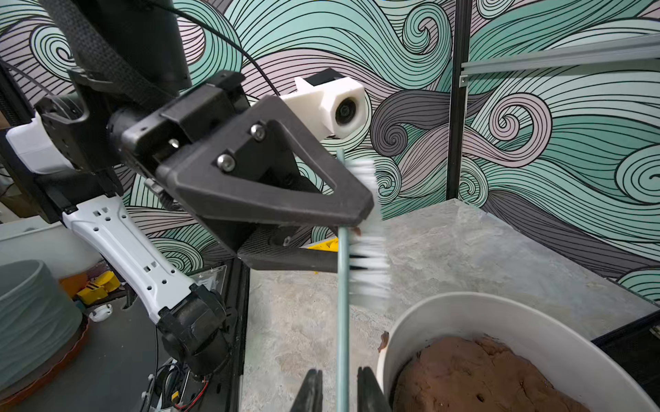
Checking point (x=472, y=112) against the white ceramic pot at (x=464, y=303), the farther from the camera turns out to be point (x=472, y=112).
